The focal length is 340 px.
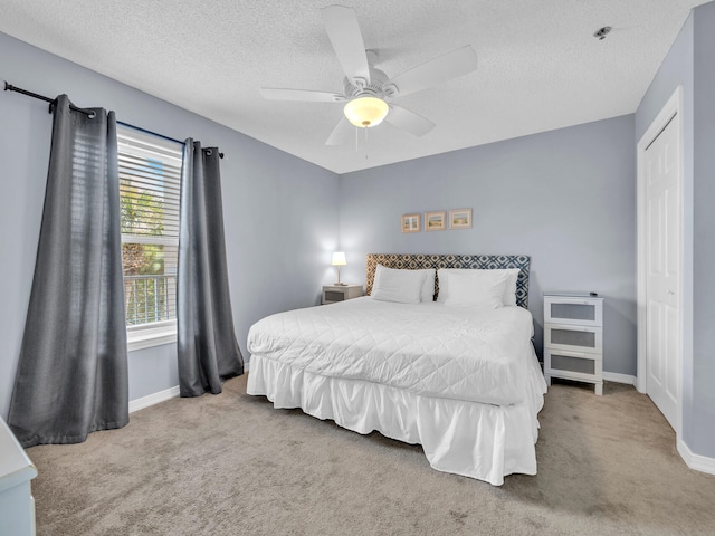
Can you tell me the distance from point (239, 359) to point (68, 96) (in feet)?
8.06

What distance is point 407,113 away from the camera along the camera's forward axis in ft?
7.43

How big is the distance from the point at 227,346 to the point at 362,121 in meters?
2.42

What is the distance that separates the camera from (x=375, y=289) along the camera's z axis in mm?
3988

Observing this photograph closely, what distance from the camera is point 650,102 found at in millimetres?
2580

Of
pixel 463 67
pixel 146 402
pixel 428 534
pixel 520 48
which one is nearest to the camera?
pixel 428 534

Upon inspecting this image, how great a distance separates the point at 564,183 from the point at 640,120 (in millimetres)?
741

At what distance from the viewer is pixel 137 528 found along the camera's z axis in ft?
4.72

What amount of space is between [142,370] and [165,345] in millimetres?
248

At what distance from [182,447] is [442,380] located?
1644 mm

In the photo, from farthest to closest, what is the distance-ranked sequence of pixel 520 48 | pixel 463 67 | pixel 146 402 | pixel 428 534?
pixel 146 402
pixel 520 48
pixel 463 67
pixel 428 534

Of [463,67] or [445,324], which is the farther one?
[445,324]

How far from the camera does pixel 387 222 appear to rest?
4555mm

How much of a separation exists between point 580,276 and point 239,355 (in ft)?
11.4

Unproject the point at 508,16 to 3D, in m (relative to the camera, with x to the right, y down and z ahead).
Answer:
(0.83, -1.39, 1.84)

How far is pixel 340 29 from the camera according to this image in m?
1.55

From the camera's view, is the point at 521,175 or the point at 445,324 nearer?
the point at 445,324

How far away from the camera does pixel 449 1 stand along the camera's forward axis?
174cm

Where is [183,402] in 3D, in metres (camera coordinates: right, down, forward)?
(-1.42, 1.10, 2.73)

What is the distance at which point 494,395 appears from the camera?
1695 millimetres

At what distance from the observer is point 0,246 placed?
6.52 feet

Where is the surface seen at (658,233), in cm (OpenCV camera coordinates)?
(228, -26, 254)

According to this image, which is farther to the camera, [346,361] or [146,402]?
[146,402]
